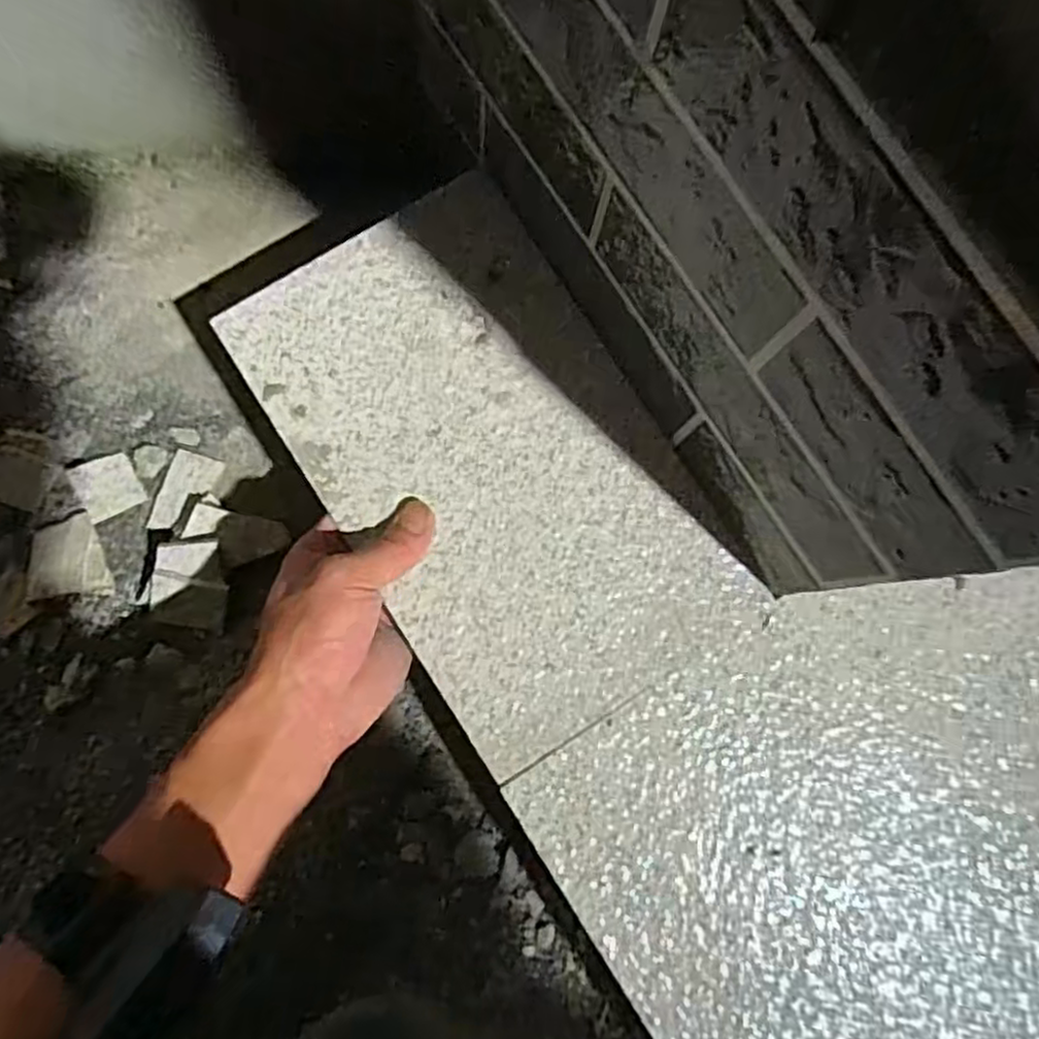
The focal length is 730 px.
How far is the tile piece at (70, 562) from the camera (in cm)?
46.4
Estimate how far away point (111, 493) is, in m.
0.466
